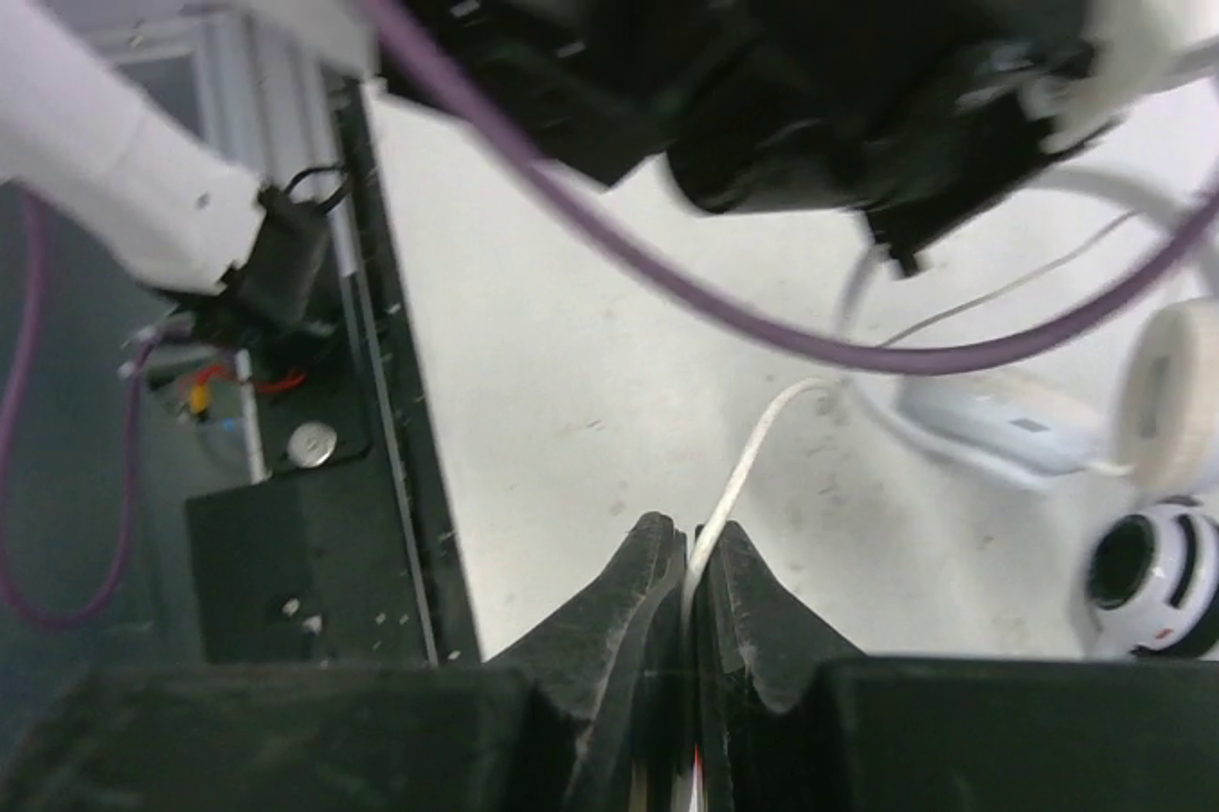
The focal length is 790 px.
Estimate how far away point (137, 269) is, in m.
0.39
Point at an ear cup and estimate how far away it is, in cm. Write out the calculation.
Pixel: (1194, 406)
Opposite edges: (1181, 493), (1212, 299)
Span in the image = sqrt((1212 - 1181)**2 + (493 - 299)**2) = 196 px
True span ~ 8.5 cm
Depth = focal length * true span / span in the image = 790 * 8.5 / 196 = 34.3 cm
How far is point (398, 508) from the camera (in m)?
0.53
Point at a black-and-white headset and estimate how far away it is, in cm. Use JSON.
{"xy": [1178, 607], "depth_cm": 46.0}
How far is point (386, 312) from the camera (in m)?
0.57
